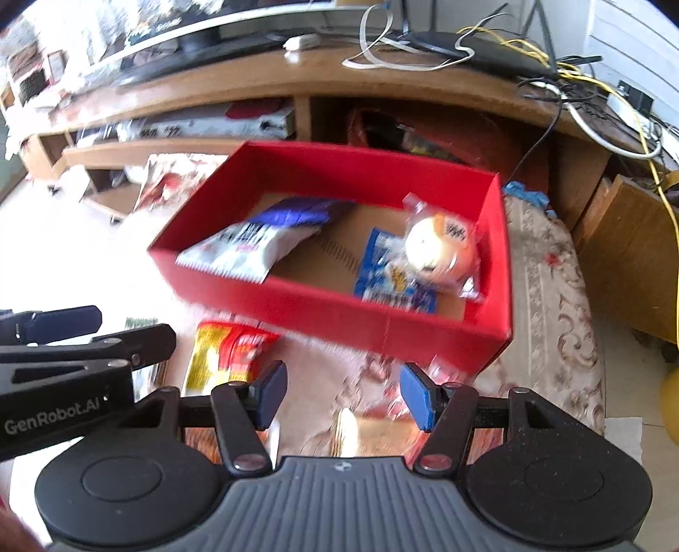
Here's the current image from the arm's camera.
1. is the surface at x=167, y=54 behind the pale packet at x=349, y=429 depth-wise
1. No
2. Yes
2
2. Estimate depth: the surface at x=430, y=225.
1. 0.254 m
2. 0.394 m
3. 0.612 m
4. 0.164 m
1
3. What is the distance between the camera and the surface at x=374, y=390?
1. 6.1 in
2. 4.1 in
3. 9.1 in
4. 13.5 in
3
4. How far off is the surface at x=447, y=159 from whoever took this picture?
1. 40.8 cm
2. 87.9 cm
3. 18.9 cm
1
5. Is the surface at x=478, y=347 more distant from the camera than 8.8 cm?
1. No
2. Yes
2
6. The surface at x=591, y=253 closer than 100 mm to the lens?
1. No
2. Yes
1
